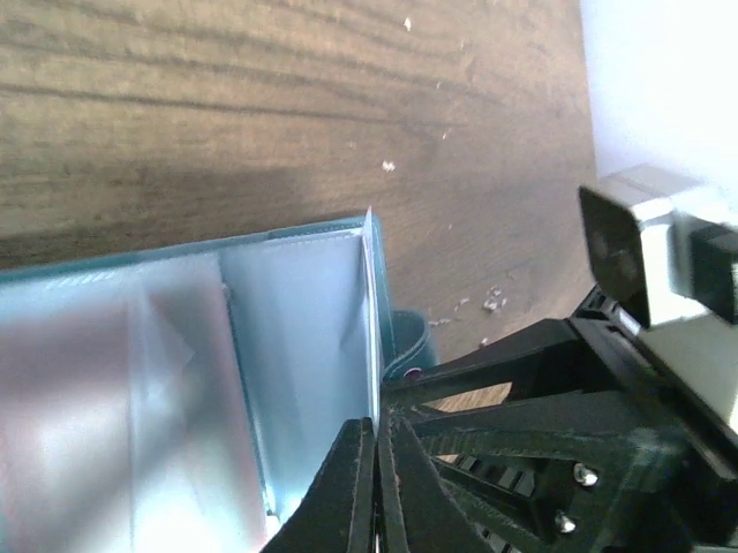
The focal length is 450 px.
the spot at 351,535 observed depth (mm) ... 53
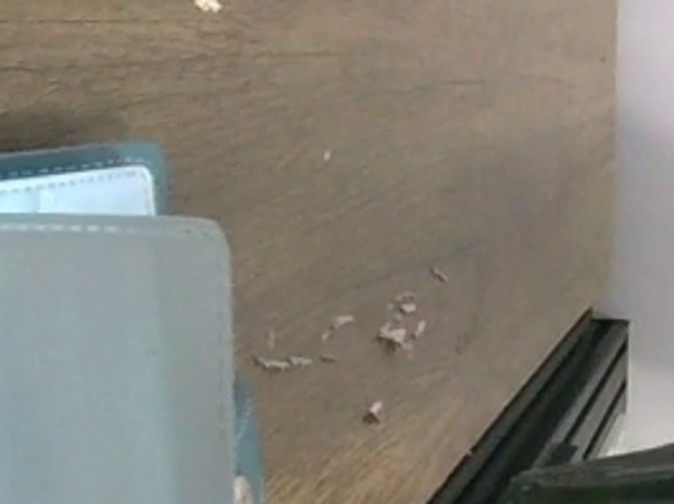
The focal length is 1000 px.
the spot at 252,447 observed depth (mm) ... 214
